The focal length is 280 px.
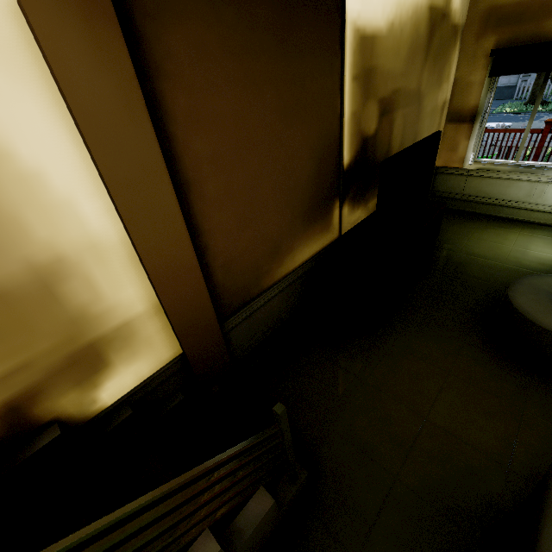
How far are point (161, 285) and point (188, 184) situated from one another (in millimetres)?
602

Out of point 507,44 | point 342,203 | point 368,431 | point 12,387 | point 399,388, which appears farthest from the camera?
point 507,44

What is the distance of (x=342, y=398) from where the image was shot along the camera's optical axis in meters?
2.27

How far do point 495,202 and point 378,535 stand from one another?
473 cm

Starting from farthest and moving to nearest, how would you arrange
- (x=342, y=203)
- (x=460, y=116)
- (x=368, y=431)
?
(x=460, y=116)
(x=342, y=203)
(x=368, y=431)

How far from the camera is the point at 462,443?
1.90 metres

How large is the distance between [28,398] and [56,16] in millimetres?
1610

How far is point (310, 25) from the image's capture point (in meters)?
1.83

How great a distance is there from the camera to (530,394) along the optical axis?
212 centimetres

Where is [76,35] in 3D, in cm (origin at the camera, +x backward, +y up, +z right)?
(-102, 89, -74)

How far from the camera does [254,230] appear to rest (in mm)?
2072

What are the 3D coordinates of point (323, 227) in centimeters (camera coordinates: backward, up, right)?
(-276, 49, 48)

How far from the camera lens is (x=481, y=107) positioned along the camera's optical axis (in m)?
3.89

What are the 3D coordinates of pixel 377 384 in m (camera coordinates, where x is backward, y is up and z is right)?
(-2.33, -0.91, 0.86)

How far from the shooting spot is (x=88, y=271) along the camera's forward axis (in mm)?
1351

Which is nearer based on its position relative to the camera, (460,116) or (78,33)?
(78,33)

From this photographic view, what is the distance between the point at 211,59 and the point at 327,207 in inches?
61.6

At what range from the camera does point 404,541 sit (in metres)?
1.55

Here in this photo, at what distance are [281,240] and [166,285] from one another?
1060 millimetres

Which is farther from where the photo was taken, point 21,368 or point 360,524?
point 360,524

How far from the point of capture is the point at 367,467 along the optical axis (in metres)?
1.86

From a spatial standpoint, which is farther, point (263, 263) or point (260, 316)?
point (260, 316)

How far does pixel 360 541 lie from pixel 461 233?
160 inches
